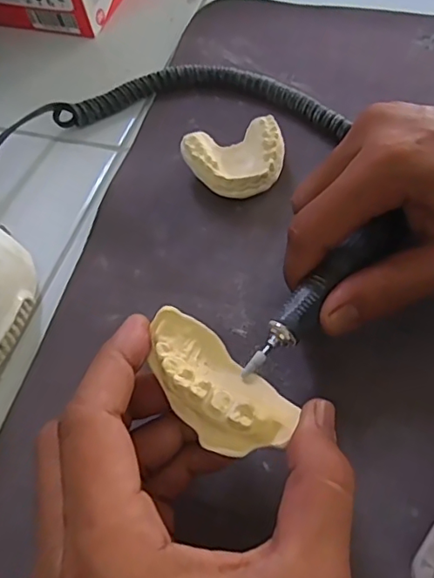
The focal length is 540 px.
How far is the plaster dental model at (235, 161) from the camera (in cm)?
33.1
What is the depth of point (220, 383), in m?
0.206
